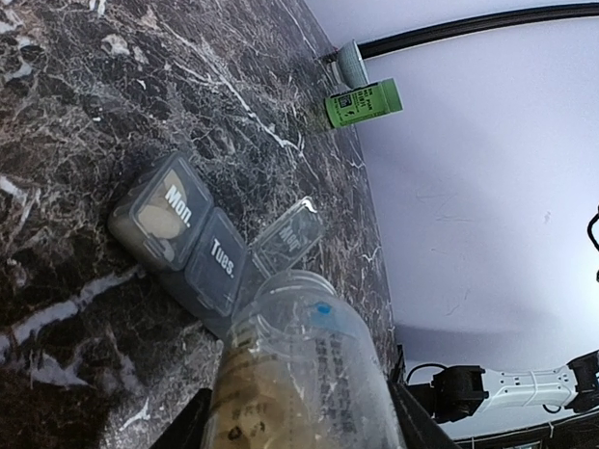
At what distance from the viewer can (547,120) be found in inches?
23.44

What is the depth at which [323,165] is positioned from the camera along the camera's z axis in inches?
14.85

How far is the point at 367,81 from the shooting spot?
0.583 metres

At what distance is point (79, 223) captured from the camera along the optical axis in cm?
9.2

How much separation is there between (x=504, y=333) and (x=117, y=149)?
790 millimetres

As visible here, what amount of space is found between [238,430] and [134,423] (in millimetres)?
62

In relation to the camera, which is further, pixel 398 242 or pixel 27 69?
pixel 398 242

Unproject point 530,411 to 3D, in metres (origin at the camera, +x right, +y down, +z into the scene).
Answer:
(0.552, 0.442, 0.563)

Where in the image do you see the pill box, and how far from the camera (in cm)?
(202, 248), 11.6 cm

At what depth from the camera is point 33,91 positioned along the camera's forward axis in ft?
0.257

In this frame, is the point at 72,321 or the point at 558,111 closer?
the point at 72,321

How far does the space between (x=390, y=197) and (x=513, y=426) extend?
0.648 metres

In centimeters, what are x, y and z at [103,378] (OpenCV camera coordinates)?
(-6.3, 5.0, 8.6)

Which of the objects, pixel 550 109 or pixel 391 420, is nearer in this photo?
pixel 391 420

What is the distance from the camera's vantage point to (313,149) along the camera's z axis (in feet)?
1.180

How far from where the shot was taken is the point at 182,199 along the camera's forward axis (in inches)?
4.40

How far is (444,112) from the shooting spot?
2.273 ft

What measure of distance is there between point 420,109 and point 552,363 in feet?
2.247
